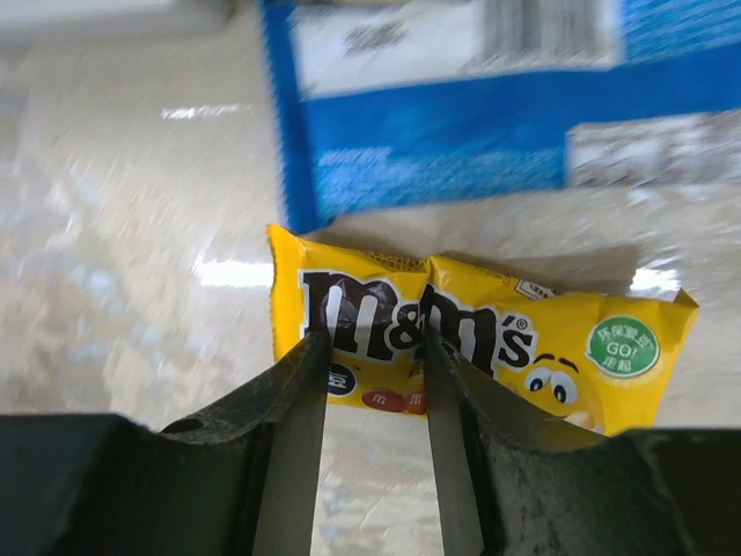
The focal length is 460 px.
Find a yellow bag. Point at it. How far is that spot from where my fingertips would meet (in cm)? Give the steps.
Where the fingertips would meet: at (375, 340), depth ≈ 14.9 cm
Yellow bag: at (587, 356), depth ≈ 12.5 cm
Ahead = object depth − fingertip depth = 12.5 − 14.9 = -2.4 cm
Right of the fingertips ≈ 5.9 cm
Down from the fingertips ≈ 0.2 cm
Distance = √(ahead² + right² + down²) = √((-2.4)² + 5.9² + 0.2²) = 6.4 cm
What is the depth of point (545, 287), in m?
0.143
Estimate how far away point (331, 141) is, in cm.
12.4
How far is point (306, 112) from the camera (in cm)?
12.4
